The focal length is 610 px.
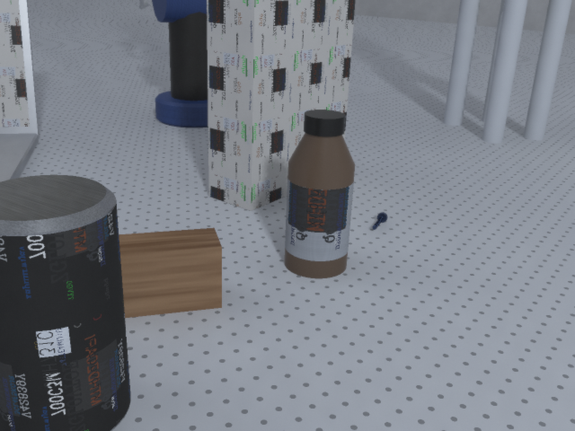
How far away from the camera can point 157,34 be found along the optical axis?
76.22 inches

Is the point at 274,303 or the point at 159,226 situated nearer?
the point at 274,303

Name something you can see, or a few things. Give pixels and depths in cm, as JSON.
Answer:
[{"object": "block", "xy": [171, 271], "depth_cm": 40.1}]

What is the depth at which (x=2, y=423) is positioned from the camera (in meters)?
0.29

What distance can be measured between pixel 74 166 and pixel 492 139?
561 millimetres

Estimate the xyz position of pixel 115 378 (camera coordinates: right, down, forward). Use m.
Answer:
(-0.084, 0.080, 0.296)

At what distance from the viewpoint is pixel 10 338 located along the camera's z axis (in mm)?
263

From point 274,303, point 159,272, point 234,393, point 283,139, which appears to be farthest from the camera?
point 283,139

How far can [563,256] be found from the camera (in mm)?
520

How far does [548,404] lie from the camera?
34.0cm

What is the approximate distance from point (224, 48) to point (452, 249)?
27.0 centimetres

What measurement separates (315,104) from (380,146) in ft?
0.71

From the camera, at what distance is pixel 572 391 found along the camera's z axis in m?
0.35

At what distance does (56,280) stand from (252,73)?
32.8 centimetres

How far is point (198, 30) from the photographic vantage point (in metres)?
0.84

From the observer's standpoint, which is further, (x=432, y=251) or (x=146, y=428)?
(x=432, y=251)

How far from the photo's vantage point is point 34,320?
25.9 centimetres

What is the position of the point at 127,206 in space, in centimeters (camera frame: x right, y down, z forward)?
(-15.5, -0.9, 58.8)
